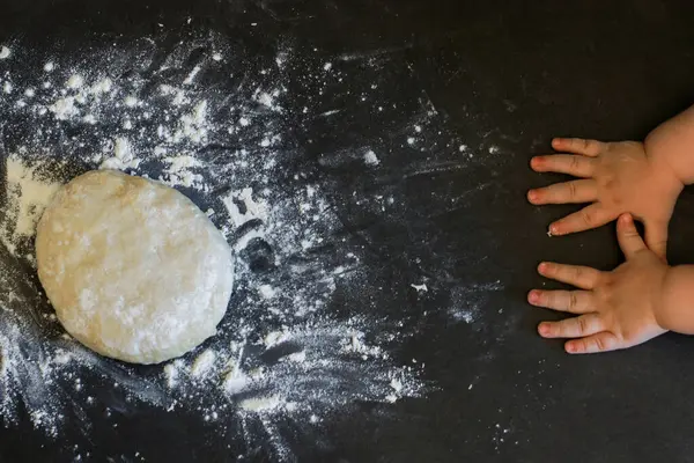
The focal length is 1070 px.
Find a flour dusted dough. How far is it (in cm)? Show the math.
Position in the image: (133, 267)
Endpoints: (52, 203), (214, 332)
Size in the image = √((214 − 52)² + (332 − 203)²) = 207 px
Real size ≈ 16.0 cm
Distance from the camera = focal length × real size / size in the image = 1070 × 16.0 / 207 = 82.7 cm
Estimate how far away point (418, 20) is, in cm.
90.6
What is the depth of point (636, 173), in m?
0.864
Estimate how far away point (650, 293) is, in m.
0.843
